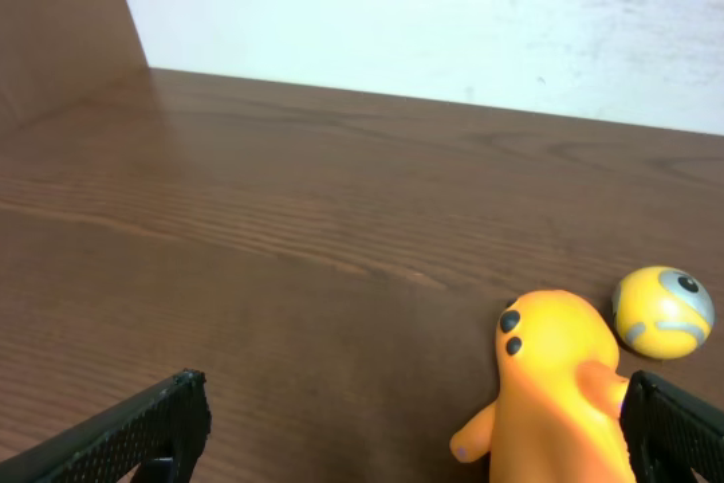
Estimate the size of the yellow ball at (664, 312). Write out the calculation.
Physical size ≈ 5.6 cm
Edges: (664, 267), (664, 358)
Size in pixels = 358 - 267 = 91 px
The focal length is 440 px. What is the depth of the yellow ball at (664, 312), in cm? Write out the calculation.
Depth = focal length · physical size / size in pixels = 440 · 5.6 / 91 = 27.1 cm
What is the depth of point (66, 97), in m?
0.557
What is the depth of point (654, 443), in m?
0.087
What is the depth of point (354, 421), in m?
0.246
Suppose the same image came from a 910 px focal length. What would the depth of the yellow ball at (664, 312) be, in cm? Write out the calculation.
Depth = focal length · physical size / size in pixels = 910 · 5.6 / 91 = 56.0 cm
